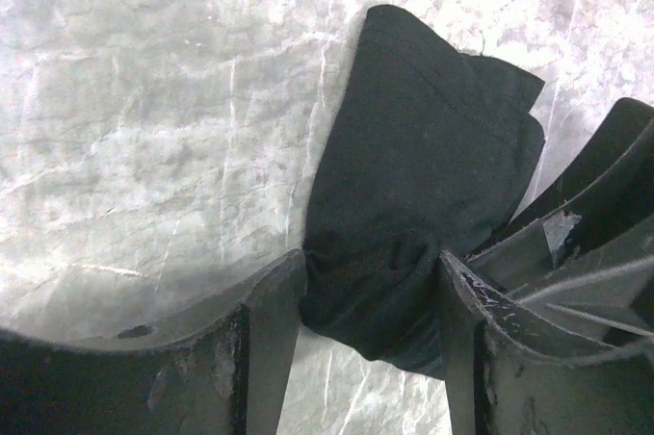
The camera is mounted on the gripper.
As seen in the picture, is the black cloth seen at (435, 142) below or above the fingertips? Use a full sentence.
The black cloth seen at (435, 142) appears above the fingertips in the picture.
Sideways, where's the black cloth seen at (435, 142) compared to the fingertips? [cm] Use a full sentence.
To be in line with the black cloth, the fingertips should slide 2.9cm right.
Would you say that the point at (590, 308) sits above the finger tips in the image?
No.
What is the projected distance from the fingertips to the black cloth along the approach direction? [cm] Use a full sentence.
To be level with the black cloth, the gripper must still advance 5.7cm.
